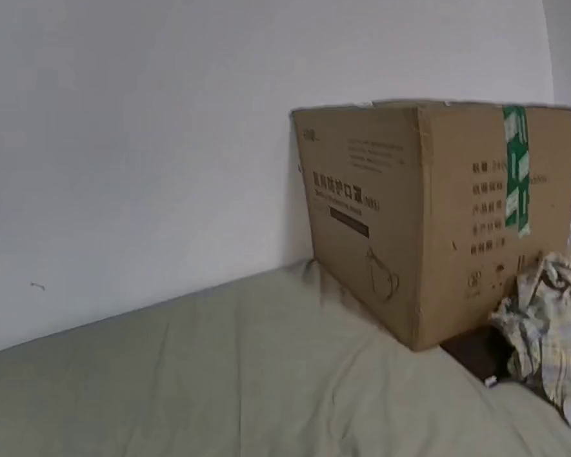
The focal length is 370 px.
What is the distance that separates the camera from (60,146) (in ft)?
2.993

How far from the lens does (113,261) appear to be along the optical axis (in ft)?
3.443

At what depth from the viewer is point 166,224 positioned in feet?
3.543

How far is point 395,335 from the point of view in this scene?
803mm

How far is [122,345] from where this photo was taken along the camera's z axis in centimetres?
89.2

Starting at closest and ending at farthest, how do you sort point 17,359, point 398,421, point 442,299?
point 398,421
point 442,299
point 17,359

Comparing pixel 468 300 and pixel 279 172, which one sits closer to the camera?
pixel 468 300

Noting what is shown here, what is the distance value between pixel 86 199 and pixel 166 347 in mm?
502

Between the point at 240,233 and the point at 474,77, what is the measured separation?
1.107 meters

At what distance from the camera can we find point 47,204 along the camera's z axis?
3.075 ft

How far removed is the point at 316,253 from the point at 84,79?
2.990 ft

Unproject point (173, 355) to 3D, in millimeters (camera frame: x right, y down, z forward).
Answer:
(-271, 306, 823)

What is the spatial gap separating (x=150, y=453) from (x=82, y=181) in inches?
30.57

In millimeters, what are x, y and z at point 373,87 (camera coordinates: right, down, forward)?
(300, -479, 1178)

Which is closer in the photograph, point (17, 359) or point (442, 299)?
point (442, 299)

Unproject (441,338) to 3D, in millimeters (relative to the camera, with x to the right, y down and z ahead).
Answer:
(351, 229, 745)

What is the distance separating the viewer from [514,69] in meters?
1.350

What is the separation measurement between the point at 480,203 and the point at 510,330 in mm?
252

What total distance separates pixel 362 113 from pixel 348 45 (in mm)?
504

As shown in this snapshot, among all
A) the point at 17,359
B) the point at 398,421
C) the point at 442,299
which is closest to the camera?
the point at 398,421

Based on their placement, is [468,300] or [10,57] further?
[10,57]

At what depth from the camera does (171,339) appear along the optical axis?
89.6cm

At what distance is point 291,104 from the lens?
111.1cm
